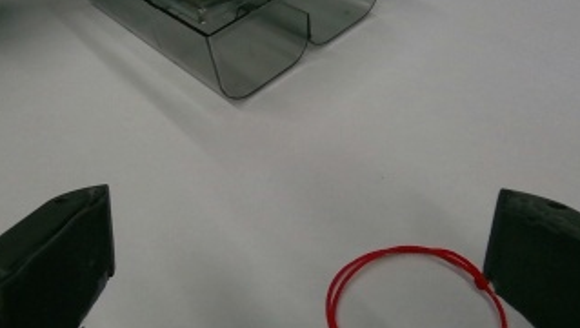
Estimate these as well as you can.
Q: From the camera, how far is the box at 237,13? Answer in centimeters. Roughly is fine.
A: It's 18cm away.
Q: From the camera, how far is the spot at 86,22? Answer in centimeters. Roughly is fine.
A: It's 28cm away.
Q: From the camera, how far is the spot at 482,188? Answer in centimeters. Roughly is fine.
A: It's 16cm away.
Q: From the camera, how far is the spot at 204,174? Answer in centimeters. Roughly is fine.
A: It's 18cm away.
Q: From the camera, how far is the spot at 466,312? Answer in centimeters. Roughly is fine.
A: It's 13cm away.
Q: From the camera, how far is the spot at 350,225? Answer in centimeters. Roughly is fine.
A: It's 16cm away.
